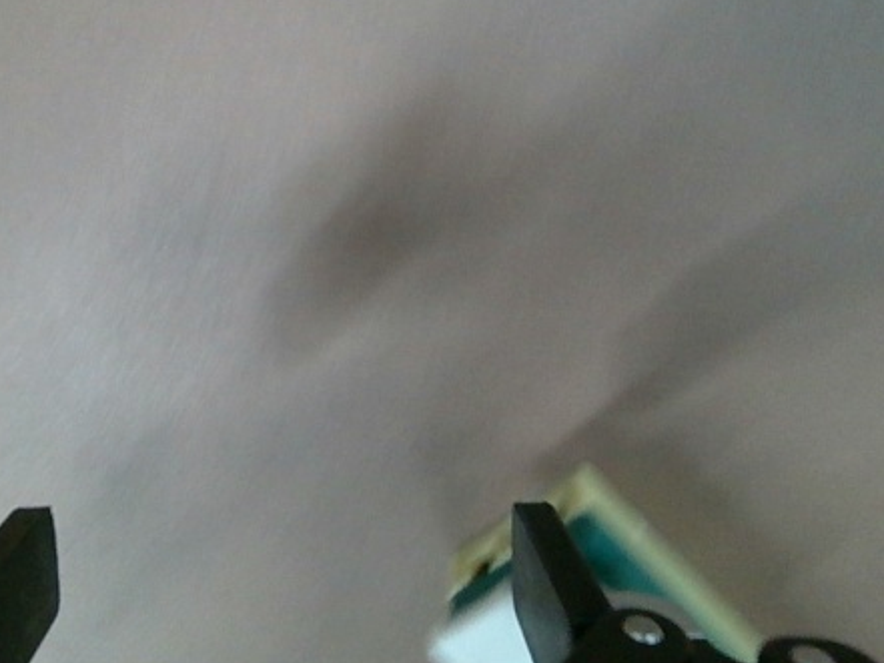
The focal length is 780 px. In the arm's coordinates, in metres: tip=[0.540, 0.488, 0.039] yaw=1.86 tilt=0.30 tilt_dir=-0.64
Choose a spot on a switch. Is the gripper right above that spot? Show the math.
Switch: pixel (648, 569)
Going straight down, the gripper lands at: (329, 421)
Offset right in the picture ≈ 0.079 m
Offset up in the picture ≈ -0.021 m
Picture right, in the arm's axes = (cos(yaw), sin(yaw)) = (cos(1.86), sin(1.86)) = (-0.285, 0.958)
Picture up, in the arm's axes = (-sin(yaw), cos(yaw)) = (-0.958, -0.285)
Move = offset right × picture right + offset up × picture up = 0.079 × (-0.285, 0.958) + (-0.021) × (-0.958, -0.285) = (-0.002, 0.082) m
Target = tip + move = (0.540, 0.488) + (-0.002, 0.082) = (0.538, 0.570) m
Distance to move = √((-0.002)² + 0.082²) = 0.082 m
Lined up (within 0.02 m)? 0.082 ≥ 0.02, so no
